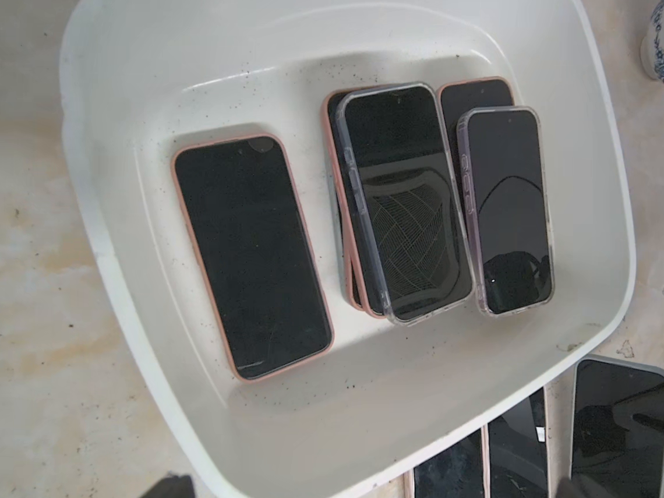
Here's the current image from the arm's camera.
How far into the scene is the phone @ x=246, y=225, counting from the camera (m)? The phone @ x=246, y=225 has a depth from the camera of 0.257 m.
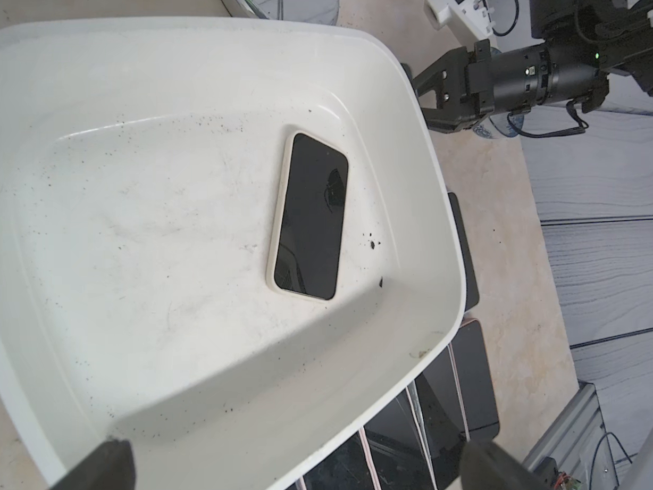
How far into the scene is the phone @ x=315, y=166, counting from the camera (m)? The phone @ x=315, y=166 has a depth from the camera of 0.348 m.
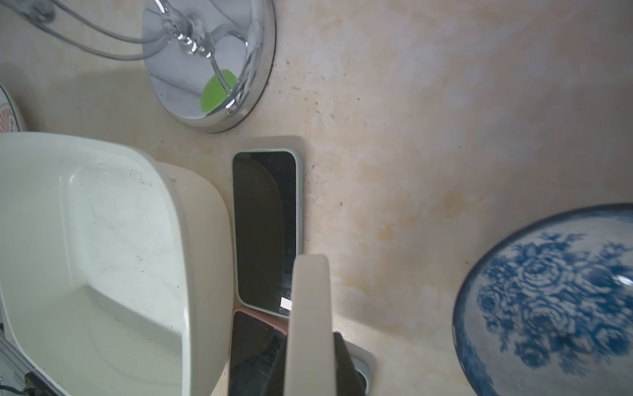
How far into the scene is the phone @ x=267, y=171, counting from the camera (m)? The phone @ x=267, y=171 has a depth from the camera of 0.205 m.
